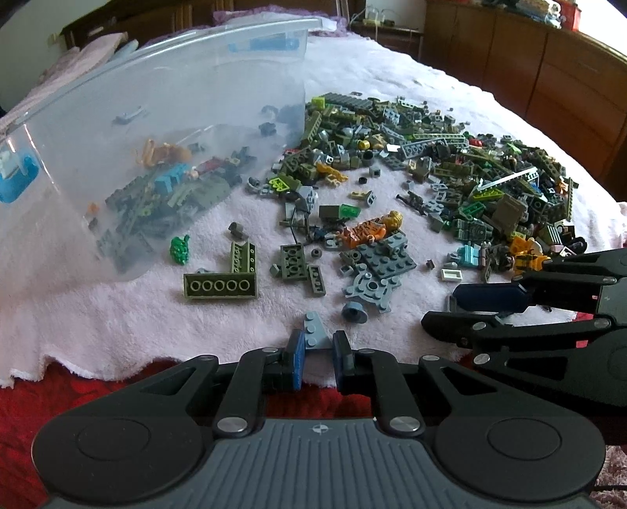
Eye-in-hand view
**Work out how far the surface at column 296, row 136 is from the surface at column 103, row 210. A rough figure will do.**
Somewhere around 0.21m.

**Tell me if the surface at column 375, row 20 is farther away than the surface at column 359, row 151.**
yes

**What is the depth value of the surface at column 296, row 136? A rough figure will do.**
Roughly 0.29m.

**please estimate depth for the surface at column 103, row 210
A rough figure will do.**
Close to 0.15m.

